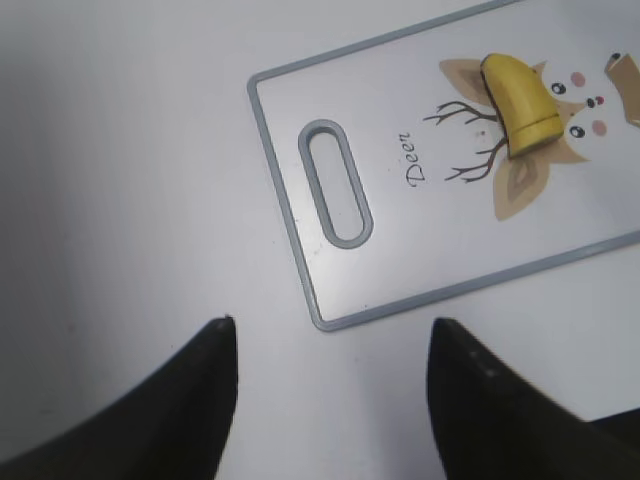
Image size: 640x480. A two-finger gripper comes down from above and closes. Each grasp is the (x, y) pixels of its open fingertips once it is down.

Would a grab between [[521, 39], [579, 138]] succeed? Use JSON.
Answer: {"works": false, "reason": "slips"}

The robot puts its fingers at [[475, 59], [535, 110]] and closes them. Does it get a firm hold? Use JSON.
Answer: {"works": false, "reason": "finger_hits_object"}

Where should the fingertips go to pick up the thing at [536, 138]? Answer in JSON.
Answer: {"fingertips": [[480, 113], [552, 94]]}

